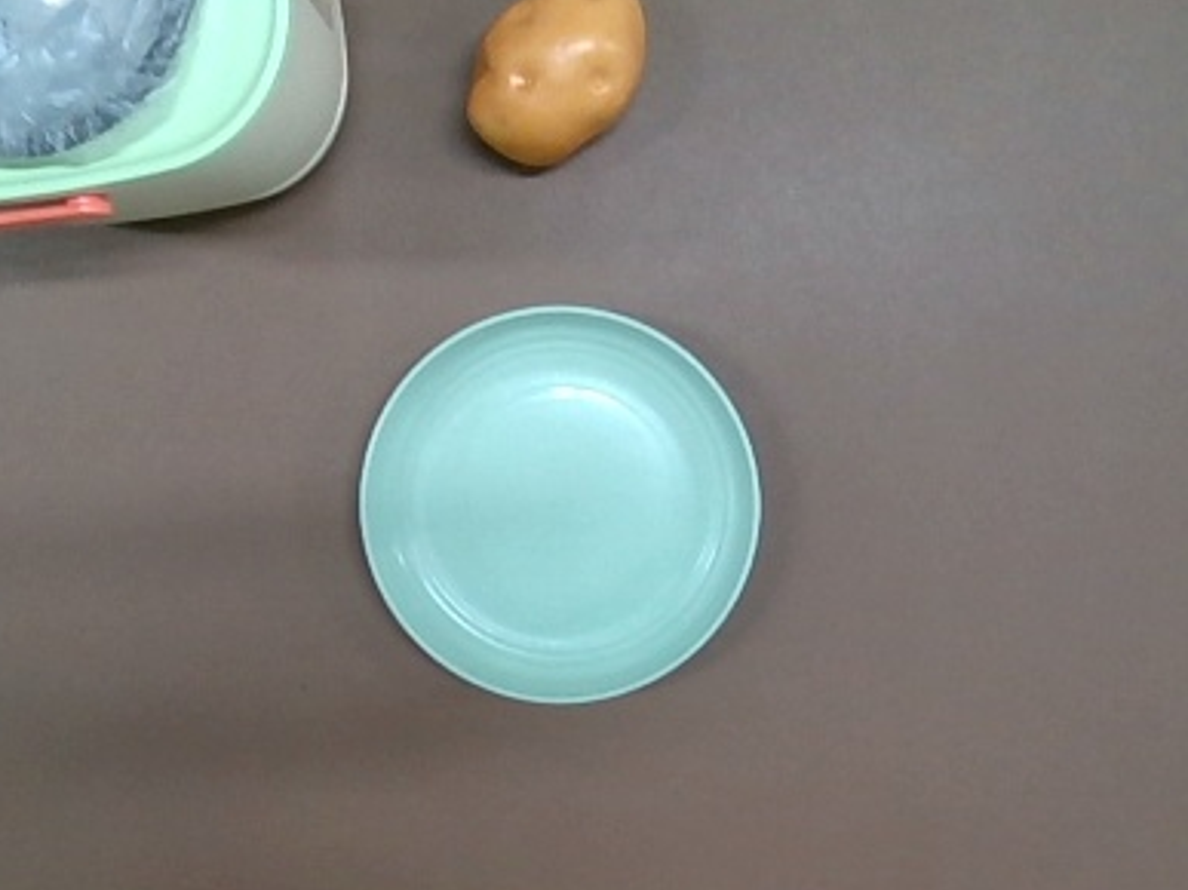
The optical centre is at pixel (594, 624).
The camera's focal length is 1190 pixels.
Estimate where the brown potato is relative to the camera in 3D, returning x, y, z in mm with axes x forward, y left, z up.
(506, 13, 244)

